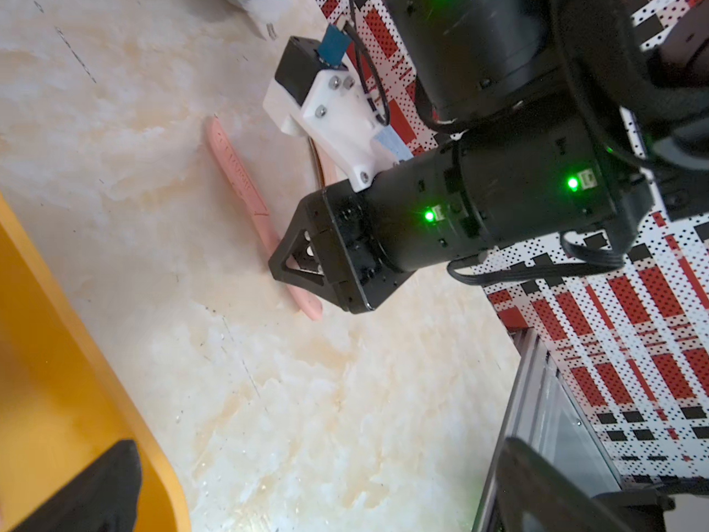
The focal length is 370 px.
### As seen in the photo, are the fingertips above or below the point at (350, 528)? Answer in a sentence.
The fingertips appear above the point at (350, 528) in the photo.

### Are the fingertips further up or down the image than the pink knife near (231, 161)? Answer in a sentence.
In the image, the fingertips appear further down.

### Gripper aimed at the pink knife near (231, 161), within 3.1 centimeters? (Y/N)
N

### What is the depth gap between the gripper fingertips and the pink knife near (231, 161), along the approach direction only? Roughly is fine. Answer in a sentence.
To be level with the pink knife near (231, 161), the gripper must still advance 0.24 meters.

